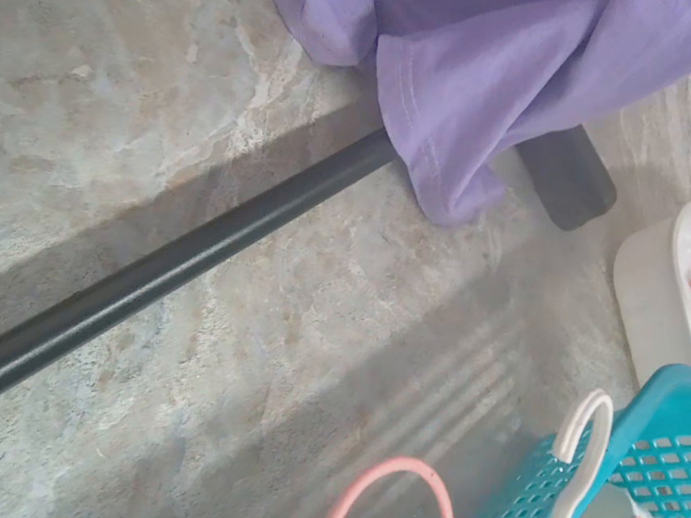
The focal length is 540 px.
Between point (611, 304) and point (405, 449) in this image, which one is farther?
point (611, 304)

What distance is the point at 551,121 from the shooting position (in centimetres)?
27.0

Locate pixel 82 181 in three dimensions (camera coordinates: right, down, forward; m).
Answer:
(-0.116, -0.033, 0.265)

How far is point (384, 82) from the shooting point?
0.279 metres

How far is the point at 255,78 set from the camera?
12.10 inches

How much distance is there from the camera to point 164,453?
0.848 ft

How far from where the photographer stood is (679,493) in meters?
0.300

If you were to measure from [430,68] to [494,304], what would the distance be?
15.4 cm

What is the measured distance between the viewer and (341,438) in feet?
0.958

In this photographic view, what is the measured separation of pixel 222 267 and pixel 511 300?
7.41 inches

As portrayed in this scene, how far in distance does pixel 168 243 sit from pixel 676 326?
324 mm

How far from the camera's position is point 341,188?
0.946 ft

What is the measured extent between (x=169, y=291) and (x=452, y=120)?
15.5cm

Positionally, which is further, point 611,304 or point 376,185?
point 611,304

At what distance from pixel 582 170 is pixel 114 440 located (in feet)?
1.018

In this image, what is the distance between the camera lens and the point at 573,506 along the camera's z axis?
19.4 cm

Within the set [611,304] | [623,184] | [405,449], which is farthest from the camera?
[623,184]

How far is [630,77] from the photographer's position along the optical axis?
23.5 centimetres

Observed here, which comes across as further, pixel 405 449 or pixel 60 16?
pixel 405 449

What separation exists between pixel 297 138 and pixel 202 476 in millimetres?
169

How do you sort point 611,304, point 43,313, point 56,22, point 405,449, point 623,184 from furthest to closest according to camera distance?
point 623,184
point 611,304
point 405,449
point 56,22
point 43,313

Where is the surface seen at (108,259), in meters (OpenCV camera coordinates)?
(-0.104, 0.000, 0.264)

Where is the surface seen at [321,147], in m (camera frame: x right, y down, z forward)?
(-0.012, -0.060, 0.316)
